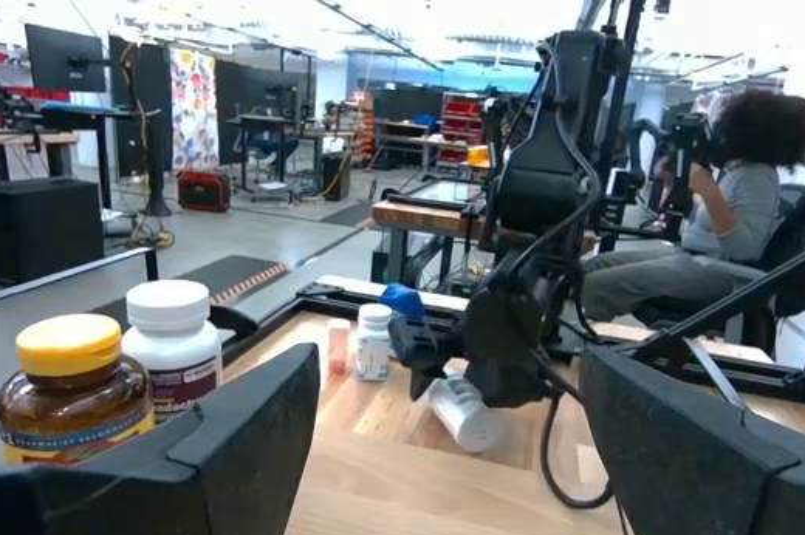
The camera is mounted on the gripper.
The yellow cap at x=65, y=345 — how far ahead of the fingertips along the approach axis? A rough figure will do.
Close to 0.13m.
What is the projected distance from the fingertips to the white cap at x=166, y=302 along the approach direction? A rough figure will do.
0.20m more.
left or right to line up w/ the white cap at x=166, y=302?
Should be left.
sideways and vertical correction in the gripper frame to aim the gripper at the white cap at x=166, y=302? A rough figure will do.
In the tool frame, pointing the fingers straight at the white cap at x=166, y=302 calls for a shift of 0.17m to the left and 0.07m down.
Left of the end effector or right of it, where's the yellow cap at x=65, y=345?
Left, judging by the image.
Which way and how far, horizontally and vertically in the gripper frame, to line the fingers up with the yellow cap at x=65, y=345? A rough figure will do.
It's 0.19m to the left and 0.06m down in the gripper's frame.
